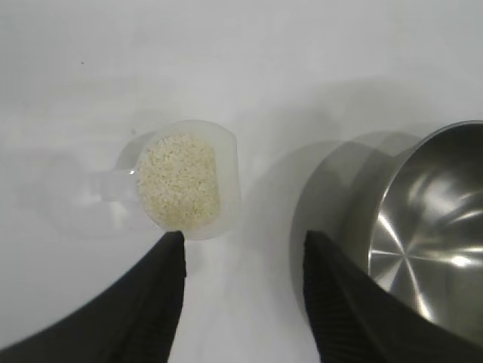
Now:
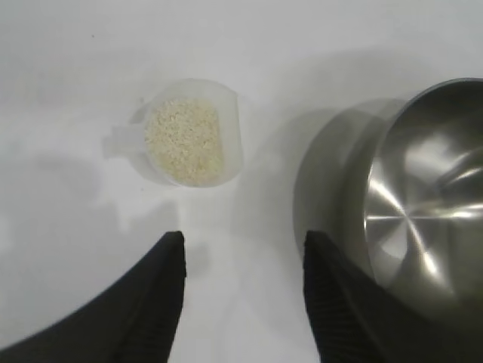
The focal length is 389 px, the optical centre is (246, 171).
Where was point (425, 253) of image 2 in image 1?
[420, 295]
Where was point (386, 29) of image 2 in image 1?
[392, 59]
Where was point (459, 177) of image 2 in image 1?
[460, 218]
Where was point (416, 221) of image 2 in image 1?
[413, 260]
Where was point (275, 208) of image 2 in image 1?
[269, 245]
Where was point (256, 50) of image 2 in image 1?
[258, 77]
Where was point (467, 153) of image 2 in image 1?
[469, 195]
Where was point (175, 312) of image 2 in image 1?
on the gripper
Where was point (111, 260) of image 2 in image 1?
hidden
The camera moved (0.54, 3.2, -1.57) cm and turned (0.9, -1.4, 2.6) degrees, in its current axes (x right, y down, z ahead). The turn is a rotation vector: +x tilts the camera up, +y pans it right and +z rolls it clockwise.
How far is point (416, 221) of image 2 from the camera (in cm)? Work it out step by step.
In image 1: (413, 260)
Lens distortion: small
Without the rotation = (413, 260) rotated by (-0.9, 1.4, -2.6) degrees = (429, 259)
Shift in y = 259 - 221 = 38 px
Pixels from centre = 259 - 171 = 88 px
Depth = (focal length × move down - pixels from centre × move ahead) / shift = (389 × 3.2 - 88 × (-1.57)) / 38 = (1244.8 - (-138.16)) / 38 = 1382.96 / 38 = 36.4 cm
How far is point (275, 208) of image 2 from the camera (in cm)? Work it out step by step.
In image 1: (269, 245)
Lens distortion: small
Without the rotation = (269, 245) rotated by (-0.9, 1.4, -2.6) degrees = (282, 250)
Shift in y = 250 - 208 = 42 px
Pixels from centre = 250 - 171 = 79 px
Depth = (focal length × move down - pixels from centre × move ahead) / shift = (389 × 3.2 - 79 × (-1.57)) / 42 = (1244.8 - (-124.03)) / 42 = 1368.83 / 42 = 32.6 cm
